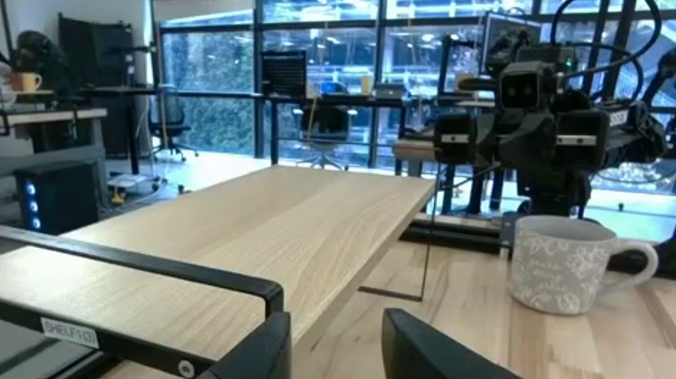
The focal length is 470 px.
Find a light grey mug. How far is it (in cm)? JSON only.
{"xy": [567, 247], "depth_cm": 49.2}
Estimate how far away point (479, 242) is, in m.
0.727
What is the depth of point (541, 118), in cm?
48.7
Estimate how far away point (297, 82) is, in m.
3.535
